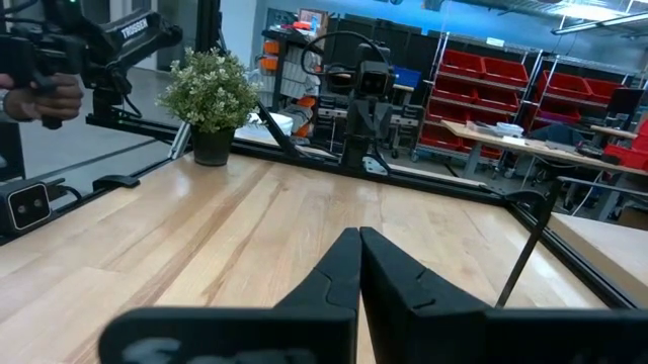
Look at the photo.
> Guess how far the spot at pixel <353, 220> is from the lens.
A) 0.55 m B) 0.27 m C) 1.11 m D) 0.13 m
A
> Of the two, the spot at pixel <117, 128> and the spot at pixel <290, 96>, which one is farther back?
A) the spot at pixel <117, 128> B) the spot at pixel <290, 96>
B
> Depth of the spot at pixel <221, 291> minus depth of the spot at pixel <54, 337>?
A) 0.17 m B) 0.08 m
B
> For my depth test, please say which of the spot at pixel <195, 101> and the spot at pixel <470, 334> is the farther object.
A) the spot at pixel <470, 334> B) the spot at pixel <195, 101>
B
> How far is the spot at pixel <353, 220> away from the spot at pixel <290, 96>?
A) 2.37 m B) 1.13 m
A
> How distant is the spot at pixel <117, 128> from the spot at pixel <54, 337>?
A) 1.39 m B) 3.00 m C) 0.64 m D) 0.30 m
C
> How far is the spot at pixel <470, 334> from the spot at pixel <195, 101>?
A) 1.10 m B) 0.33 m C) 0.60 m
C
